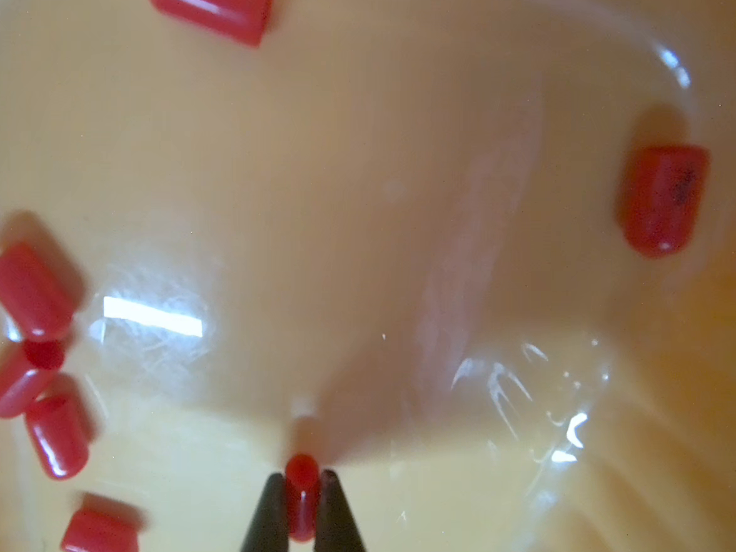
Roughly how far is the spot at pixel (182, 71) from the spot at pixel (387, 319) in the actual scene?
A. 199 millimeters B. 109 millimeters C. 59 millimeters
C
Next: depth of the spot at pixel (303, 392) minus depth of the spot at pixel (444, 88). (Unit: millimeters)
22 millimeters
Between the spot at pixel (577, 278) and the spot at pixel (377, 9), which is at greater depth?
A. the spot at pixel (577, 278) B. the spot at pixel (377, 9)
A
